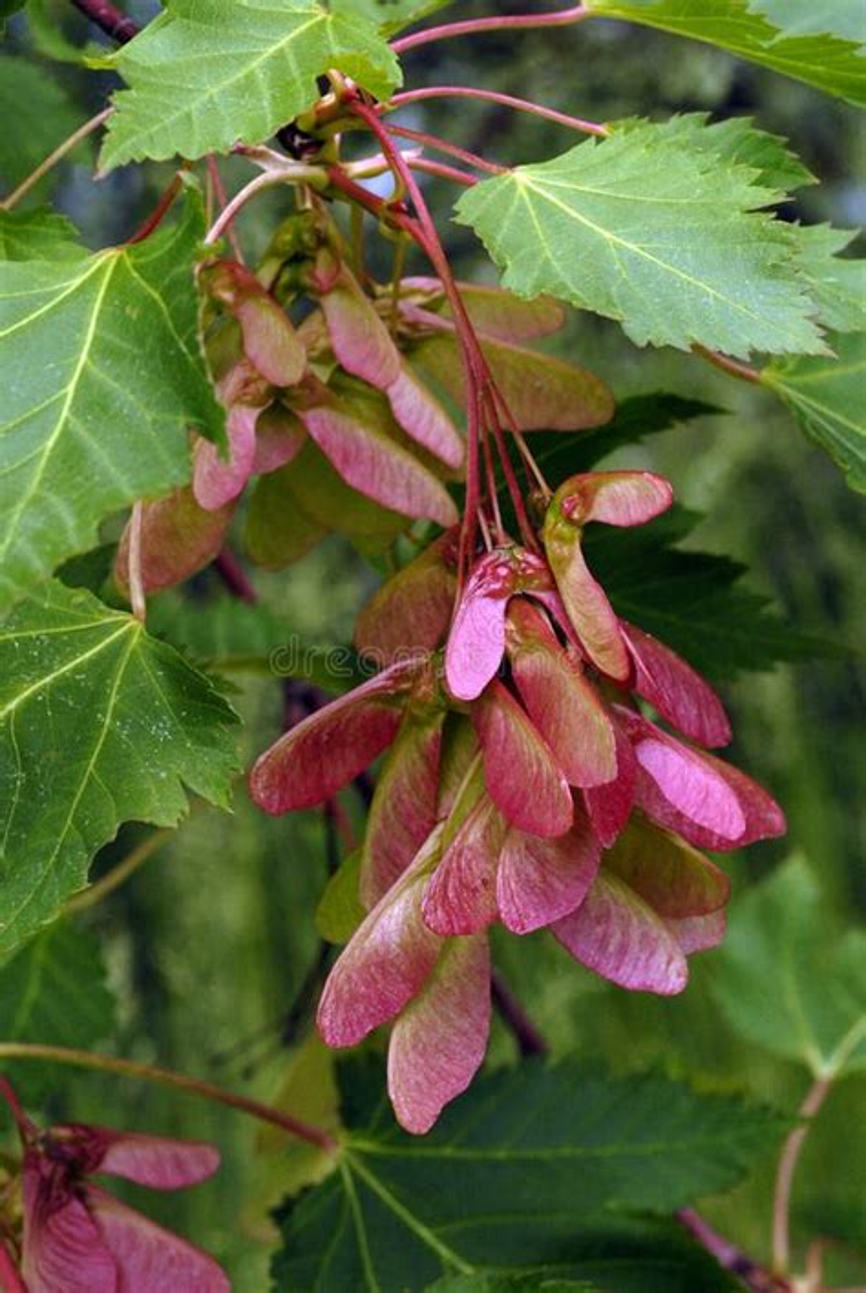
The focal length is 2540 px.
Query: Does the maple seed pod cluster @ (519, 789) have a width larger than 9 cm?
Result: No
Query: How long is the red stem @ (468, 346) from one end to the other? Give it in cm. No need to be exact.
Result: ~4 cm
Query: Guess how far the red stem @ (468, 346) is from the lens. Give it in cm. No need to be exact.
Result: ~24 cm
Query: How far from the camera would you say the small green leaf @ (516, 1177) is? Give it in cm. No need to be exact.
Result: ~31 cm
